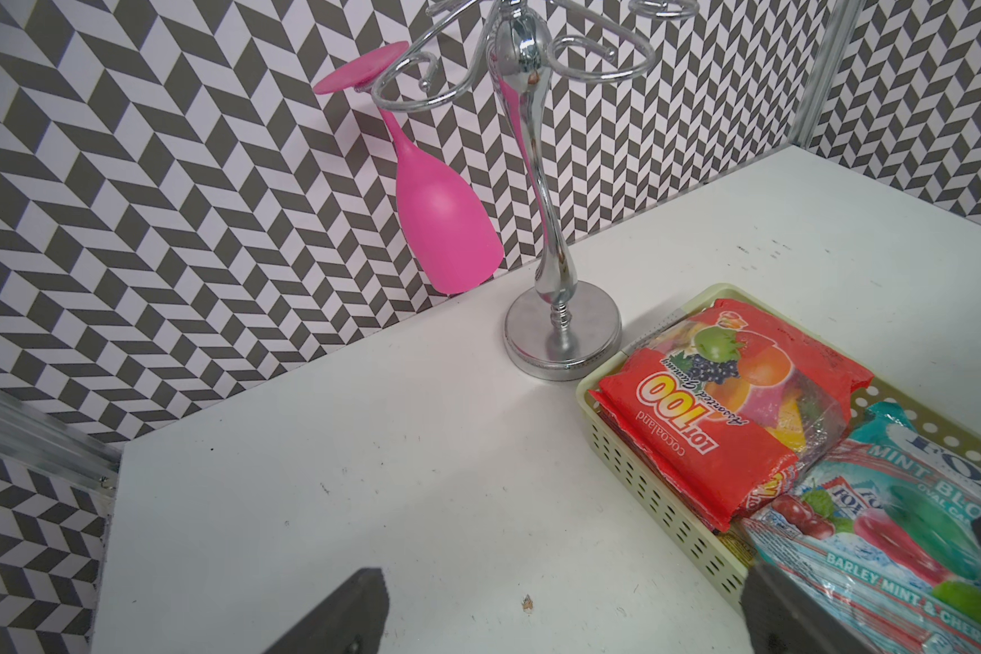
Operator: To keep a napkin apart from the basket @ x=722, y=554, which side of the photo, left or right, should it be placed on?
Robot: left
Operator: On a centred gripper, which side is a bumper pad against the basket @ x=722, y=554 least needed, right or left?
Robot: left
